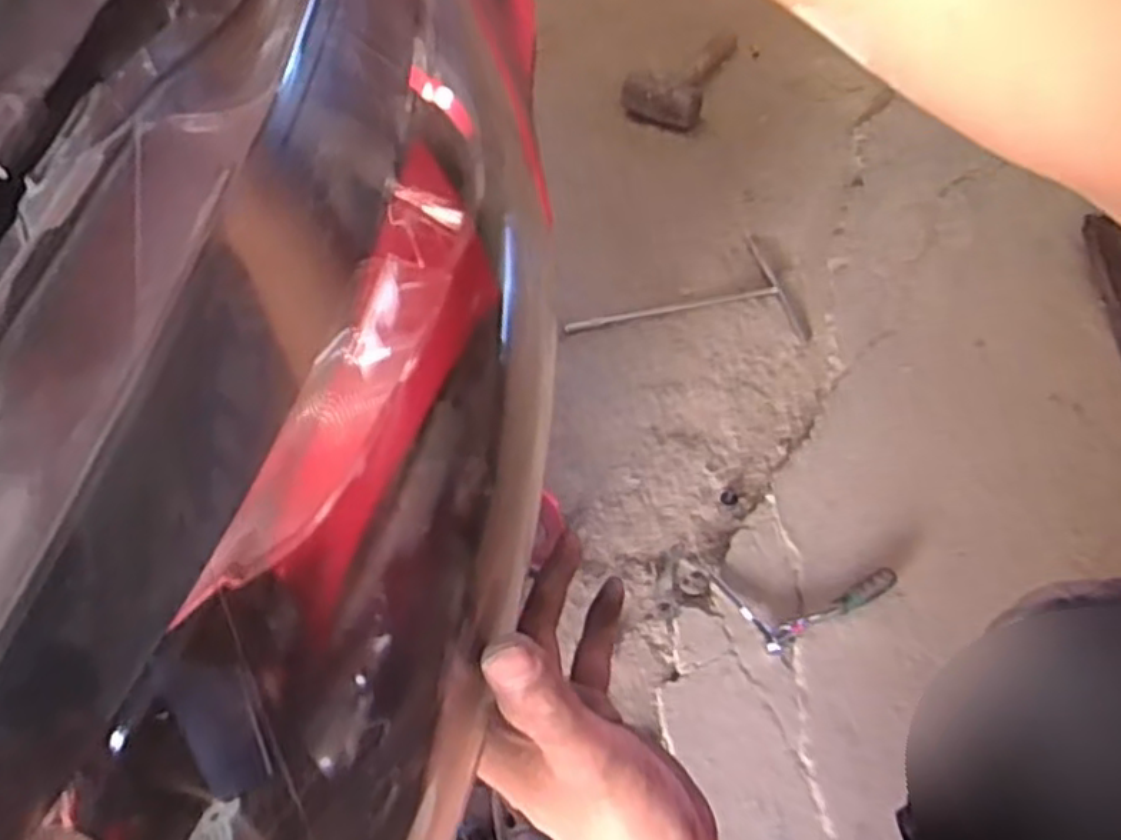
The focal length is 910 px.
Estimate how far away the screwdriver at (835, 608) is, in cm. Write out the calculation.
Edges: (762, 637), (897, 580)
Physical size parallel to the image plane ≈ 14.6 cm
Size in the image = sqrt((897 - 762)^2 + (637 - 580)^2) = 147 px
Depth = focal length * physical size / size in the image = 910 * 14.6 / 147 = 90.4 cm
